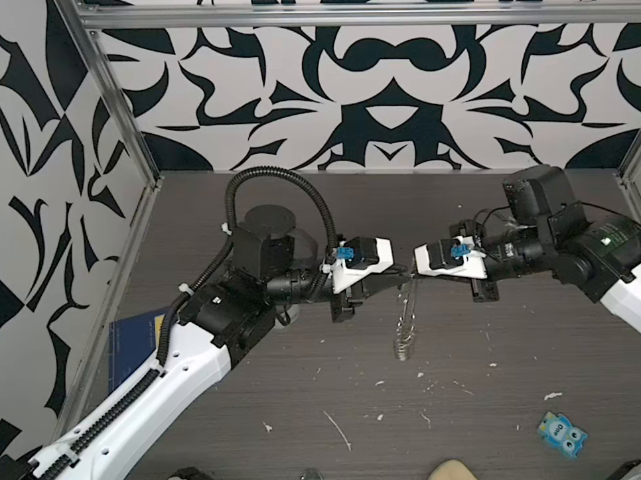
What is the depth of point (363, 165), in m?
1.262
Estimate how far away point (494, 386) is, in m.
0.906
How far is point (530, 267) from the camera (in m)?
0.587
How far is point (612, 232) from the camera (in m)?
0.510
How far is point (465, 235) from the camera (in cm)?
61.2
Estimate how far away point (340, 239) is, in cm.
62.9
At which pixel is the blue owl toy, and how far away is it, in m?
(558, 429), 0.834 m
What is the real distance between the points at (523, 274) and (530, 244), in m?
0.041
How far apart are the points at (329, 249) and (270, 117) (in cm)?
59.1
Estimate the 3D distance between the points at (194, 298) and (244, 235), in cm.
9.0
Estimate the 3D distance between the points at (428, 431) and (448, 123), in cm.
66.9
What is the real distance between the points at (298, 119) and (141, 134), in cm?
37.2
